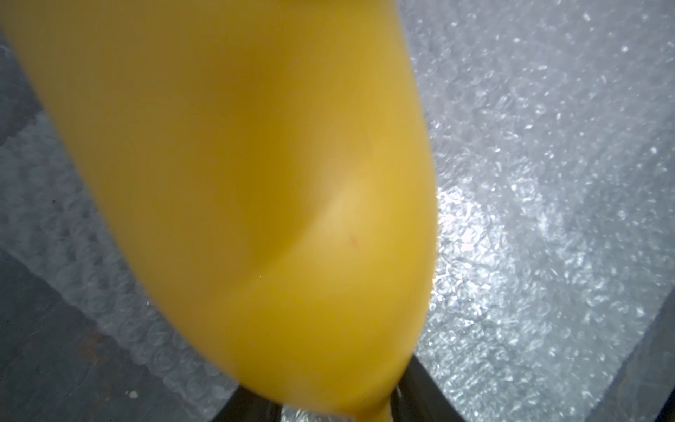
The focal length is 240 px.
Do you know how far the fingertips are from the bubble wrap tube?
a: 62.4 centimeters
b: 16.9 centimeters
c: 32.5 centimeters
b
